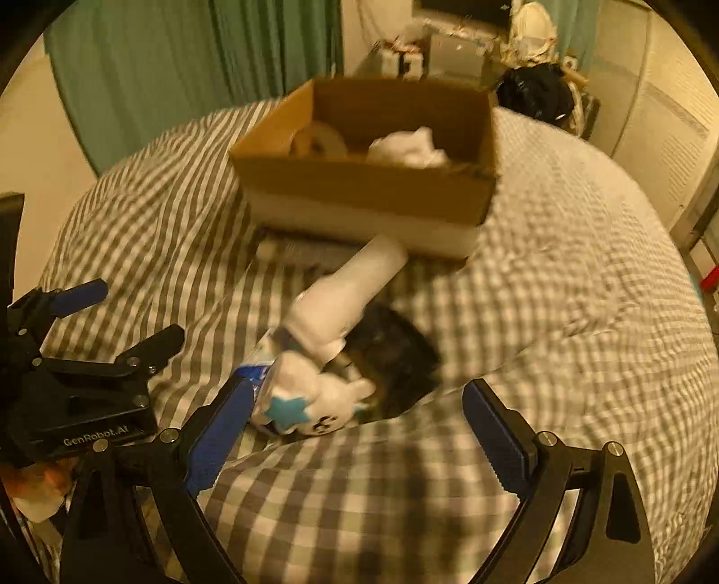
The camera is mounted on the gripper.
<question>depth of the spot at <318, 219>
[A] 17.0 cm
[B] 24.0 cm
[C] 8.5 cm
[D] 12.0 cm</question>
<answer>B</answer>
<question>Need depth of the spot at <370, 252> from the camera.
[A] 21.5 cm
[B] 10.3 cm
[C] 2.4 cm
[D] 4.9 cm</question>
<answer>A</answer>
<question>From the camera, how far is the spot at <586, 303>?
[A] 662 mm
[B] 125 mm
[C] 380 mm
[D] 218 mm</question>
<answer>D</answer>
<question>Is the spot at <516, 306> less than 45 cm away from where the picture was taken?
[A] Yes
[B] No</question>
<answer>A</answer>
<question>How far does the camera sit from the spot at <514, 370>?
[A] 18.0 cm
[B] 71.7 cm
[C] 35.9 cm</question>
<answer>A</answer>
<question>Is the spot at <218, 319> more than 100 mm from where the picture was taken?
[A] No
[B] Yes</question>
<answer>B</answer>
